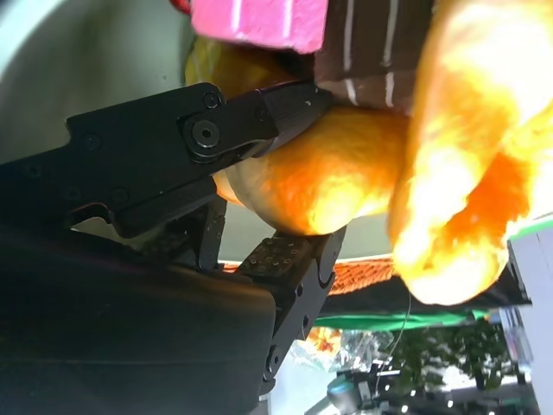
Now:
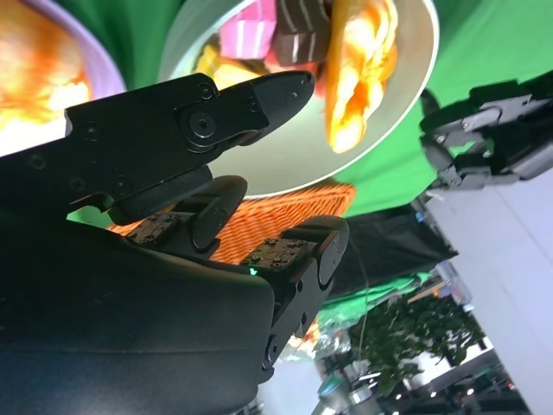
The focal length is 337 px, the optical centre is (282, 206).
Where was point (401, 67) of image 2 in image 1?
out of view
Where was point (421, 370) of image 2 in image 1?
[444, 383]
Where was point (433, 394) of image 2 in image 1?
[450, 403]
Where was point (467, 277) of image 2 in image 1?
[529, 312]
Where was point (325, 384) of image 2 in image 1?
[336, 382]
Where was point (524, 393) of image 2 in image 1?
out of view
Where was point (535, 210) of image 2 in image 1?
out of view
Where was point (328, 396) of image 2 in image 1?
[336, 395]
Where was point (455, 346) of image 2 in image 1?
[490, 371]
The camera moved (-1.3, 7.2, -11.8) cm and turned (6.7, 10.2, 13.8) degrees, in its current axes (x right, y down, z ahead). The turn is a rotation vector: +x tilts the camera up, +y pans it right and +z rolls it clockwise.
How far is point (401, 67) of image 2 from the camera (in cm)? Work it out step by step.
In image 1: out of view, so can't triangulate
Depth ≈ 26.8 cm
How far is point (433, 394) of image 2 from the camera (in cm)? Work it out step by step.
In image 1: (450, 403)
Lens distortion: small
With the camera's turn undone = (450, 403) rotated by (-6.7, -10.2, -13.8) degrees = (434, 401)
Disparity in y = 401 - 394 = 7 px, too small to triangulate
Depth ≈ 516.3 cm
